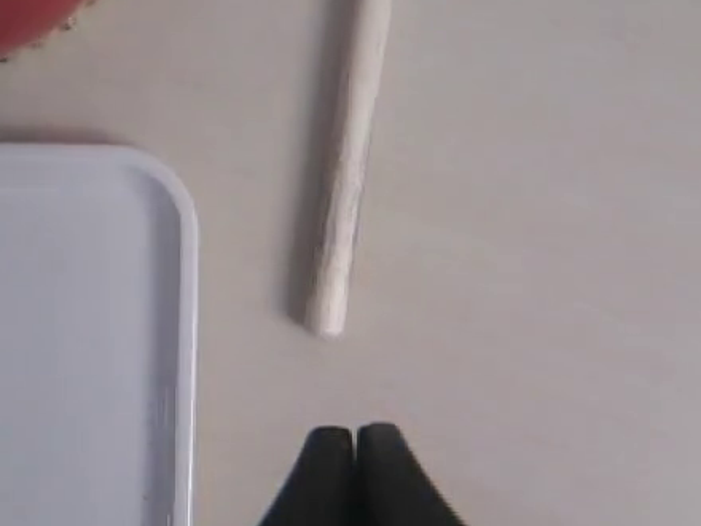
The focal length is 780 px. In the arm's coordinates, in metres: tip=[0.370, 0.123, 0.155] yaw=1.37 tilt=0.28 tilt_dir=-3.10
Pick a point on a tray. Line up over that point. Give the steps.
Tray: pixel (16, 281)
Where the gripper would land: (370, 318)
Offset right in the picture ≈ -0.134 m
Offset up in the picture ≈ 0.011 m
Picture right, in the arm's axes = (cos(yaw), sin(yaw)) = (cos(1.37), sin(1.37)) = (0.199, 0.980)
Picture up, in the arm's axes = (-sin(yaw), cos(yaw)) = (-0.980, 0.199)
Move = offset right · picture right + offset up · picture up = -0.134 · (0.199, 0.980) + 0.011 · (-0.980, 0.199) = (-0.037, -0.129) m
Goal = tip + move = (0.370, 0.123) + (-0.037, -0.129) = (0.333, -0.006) m
Length of the move = √((-0.037)² + (-0.129)²) = 0.134 m
Lined up already (within 0.02 m)? 0.134 ≥ 0.02, so no
